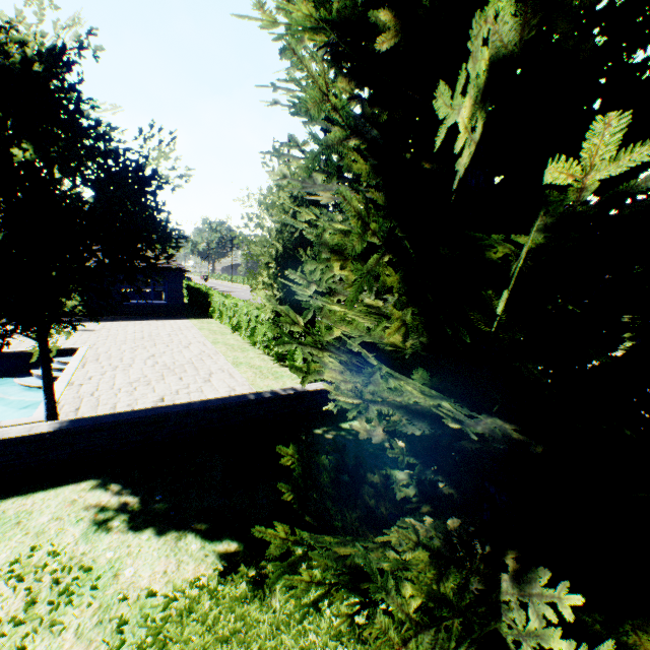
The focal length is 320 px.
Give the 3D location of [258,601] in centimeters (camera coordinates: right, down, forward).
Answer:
(-71, 297, 348)

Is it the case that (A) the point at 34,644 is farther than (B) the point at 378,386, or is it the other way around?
(A) the point at 34,644

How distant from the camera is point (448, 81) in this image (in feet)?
8.27

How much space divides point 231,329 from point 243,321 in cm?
385

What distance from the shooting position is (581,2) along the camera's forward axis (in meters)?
1.41

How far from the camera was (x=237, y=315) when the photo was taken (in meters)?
17.8

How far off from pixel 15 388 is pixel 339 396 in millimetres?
15488

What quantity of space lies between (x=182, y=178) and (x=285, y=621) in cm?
699

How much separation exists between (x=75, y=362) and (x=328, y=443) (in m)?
10.3

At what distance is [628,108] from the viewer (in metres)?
2.03

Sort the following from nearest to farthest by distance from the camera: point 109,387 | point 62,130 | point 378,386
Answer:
point 378,386 < point 62,130 < point 109,387

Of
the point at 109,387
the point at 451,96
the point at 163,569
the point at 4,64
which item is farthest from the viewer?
the point at 109,387

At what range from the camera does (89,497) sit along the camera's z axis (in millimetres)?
5020

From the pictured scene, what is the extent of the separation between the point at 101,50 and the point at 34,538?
8123mm

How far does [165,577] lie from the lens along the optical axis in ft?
12.4

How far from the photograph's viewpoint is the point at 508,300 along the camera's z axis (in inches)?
109

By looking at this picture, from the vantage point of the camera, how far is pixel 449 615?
1.81m

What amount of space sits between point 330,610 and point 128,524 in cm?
301

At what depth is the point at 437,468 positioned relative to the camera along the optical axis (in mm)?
2988

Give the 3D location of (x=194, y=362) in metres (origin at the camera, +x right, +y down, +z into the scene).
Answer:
(-4.99, 1.42, 12.44)

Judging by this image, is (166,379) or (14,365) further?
(14,365)

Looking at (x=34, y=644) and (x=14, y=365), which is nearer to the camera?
(x=34, y=644)

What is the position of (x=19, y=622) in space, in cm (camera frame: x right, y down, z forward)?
(-302, 294, 321)
